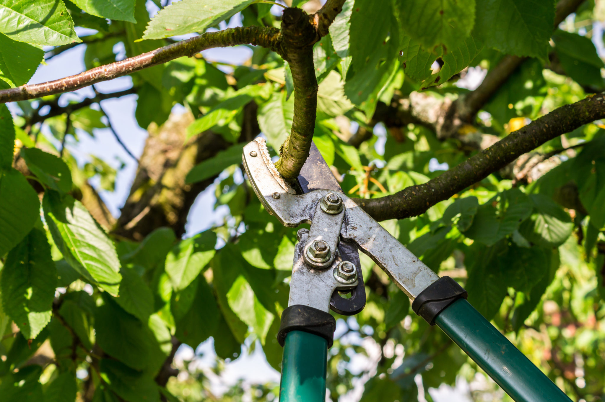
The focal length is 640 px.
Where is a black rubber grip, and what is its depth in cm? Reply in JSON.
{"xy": [307, 323], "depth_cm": 48.5}
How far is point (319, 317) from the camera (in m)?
0.492
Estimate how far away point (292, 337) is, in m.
0.482
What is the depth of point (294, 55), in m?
0.439
